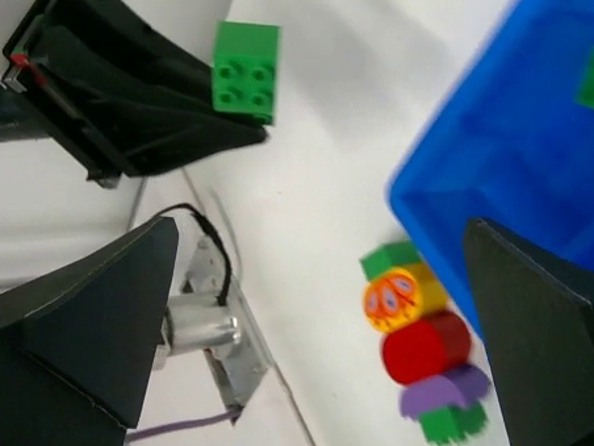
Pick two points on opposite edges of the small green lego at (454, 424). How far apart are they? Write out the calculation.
True size ≈ 4.2 cm
Edges: (424, 434), (485, 415)
Size in pixels = √((485 − 424)² + (434 − 415)²) = 64 px
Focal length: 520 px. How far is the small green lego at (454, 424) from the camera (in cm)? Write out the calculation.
Distance from the camera = focal length × true size ÷ size in pixels = 520 × 4.2 ÷ 64 = 34.1 cm
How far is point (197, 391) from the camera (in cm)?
68.8
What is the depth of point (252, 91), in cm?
26.1
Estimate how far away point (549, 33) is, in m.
0.26
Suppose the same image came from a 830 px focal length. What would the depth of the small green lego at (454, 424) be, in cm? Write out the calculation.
Distance from the camera = focal length × true size ÷ size in pixels = 830 × 4.2 ÷ 64 = 54.5 cm
